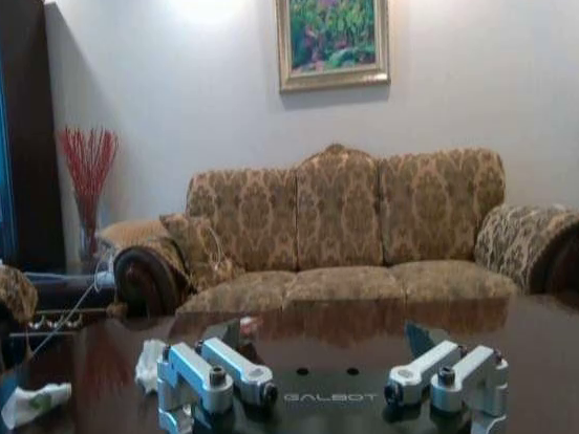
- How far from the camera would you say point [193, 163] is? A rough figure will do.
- 2.6 m.
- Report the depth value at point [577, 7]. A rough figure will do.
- 2.1 m.
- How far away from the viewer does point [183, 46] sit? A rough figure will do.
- 2.6 m.
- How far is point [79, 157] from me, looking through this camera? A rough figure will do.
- 2.5 m.
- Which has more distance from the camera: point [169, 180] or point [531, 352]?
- Point [169, 180].
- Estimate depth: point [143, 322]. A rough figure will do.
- 1.2 m.
